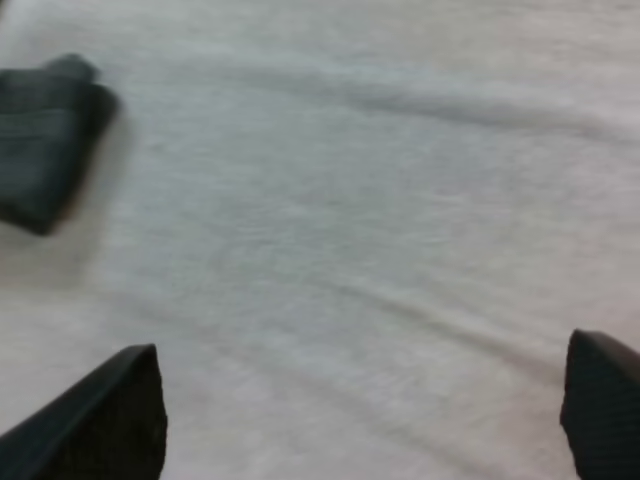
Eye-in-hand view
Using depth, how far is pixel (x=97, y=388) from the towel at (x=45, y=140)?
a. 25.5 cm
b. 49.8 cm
b. 49.8 cm

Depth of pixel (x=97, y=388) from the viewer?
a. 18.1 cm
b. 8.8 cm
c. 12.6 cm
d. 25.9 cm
b. 8.8 cm

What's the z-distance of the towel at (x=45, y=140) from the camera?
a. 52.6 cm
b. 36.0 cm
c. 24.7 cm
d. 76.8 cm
a. 52.6 cm

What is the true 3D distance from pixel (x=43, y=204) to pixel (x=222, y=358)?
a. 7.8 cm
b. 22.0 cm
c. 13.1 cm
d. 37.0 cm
b. 22.0 cm

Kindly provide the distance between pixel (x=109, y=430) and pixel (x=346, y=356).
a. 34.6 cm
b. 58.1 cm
a. 34.6 cm

